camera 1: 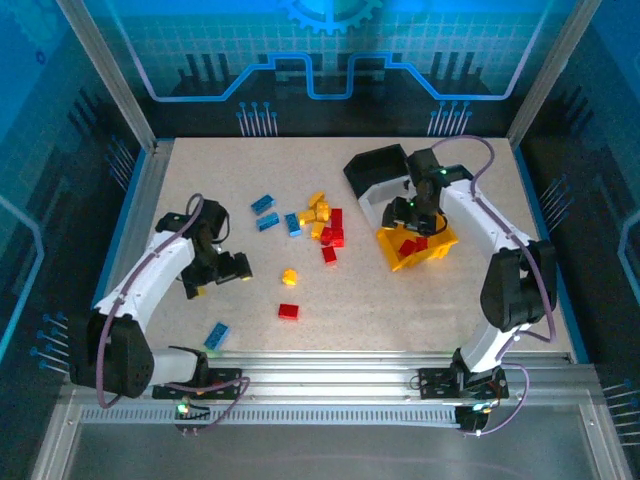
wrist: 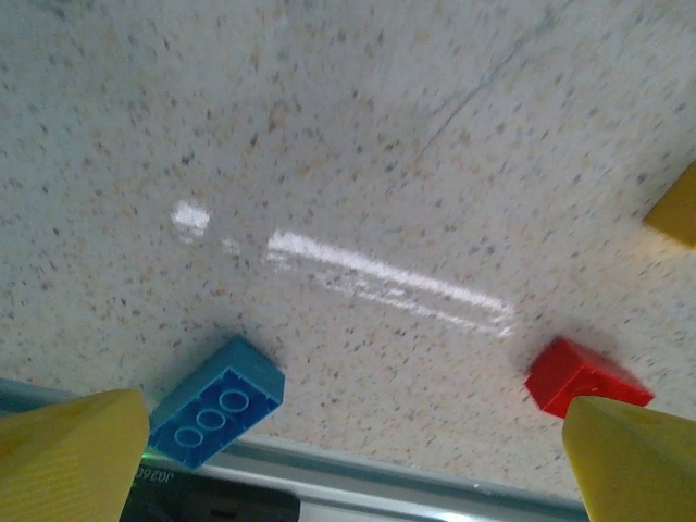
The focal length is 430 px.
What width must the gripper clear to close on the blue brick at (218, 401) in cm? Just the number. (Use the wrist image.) 3.8
